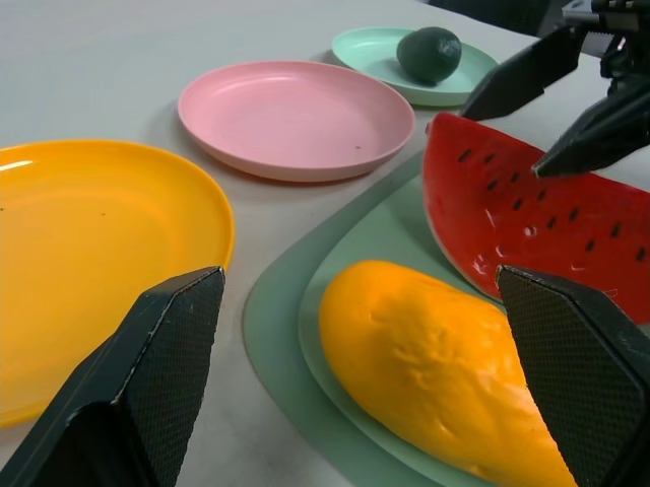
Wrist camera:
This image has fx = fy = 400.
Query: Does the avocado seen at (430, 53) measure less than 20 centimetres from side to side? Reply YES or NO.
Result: YES.
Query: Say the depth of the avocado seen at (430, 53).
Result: It's 16.2 inches away.
